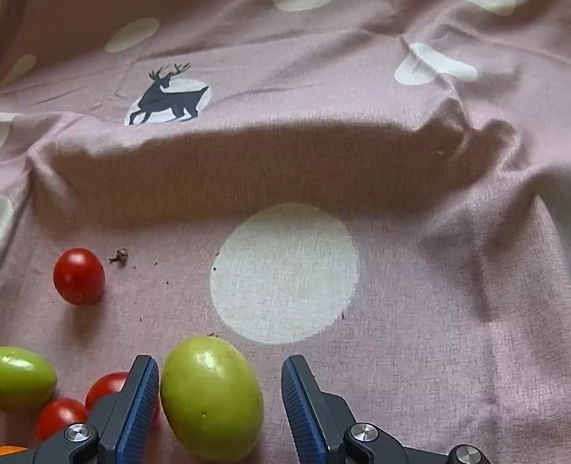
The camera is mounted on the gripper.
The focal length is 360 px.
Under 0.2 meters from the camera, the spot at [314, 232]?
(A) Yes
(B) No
A
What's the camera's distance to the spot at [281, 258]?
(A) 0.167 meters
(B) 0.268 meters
A
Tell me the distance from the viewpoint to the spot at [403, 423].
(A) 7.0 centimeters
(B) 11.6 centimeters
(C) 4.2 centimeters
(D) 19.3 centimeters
B
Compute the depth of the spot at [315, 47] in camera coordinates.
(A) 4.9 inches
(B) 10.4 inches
B
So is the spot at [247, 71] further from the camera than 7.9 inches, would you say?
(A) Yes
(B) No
A
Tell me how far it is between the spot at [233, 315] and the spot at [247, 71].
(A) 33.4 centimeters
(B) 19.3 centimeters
B
